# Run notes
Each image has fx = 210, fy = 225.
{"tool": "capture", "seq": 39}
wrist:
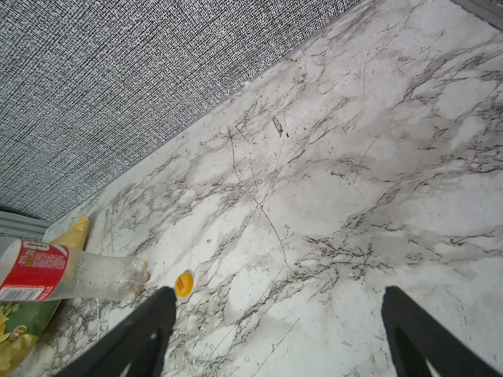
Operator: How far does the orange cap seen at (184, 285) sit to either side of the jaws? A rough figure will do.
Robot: Left 14 cm.
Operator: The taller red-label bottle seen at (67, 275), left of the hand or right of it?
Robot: Left.
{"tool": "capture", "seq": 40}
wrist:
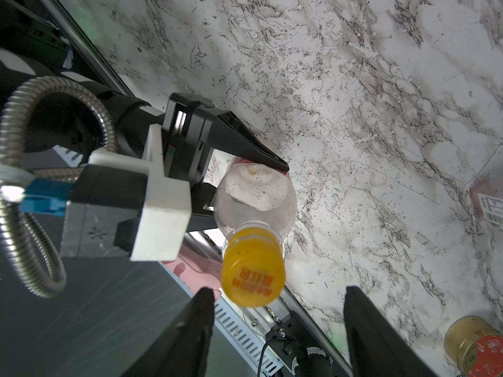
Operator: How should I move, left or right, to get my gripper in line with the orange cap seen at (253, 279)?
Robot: Left.
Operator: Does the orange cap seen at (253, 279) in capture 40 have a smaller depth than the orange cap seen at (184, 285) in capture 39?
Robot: Yes.
